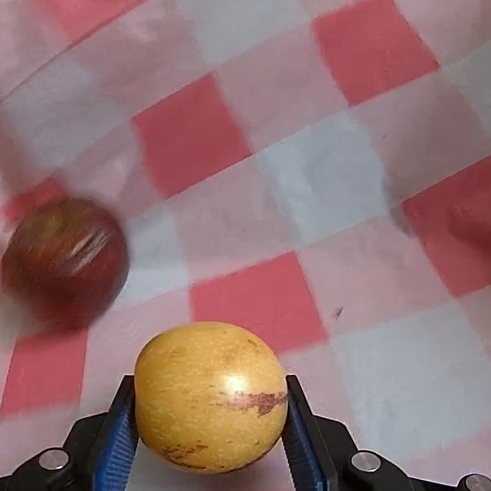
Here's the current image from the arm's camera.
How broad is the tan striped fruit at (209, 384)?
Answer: 4.0 cm.
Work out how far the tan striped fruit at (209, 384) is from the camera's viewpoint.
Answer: 9.3 cm.
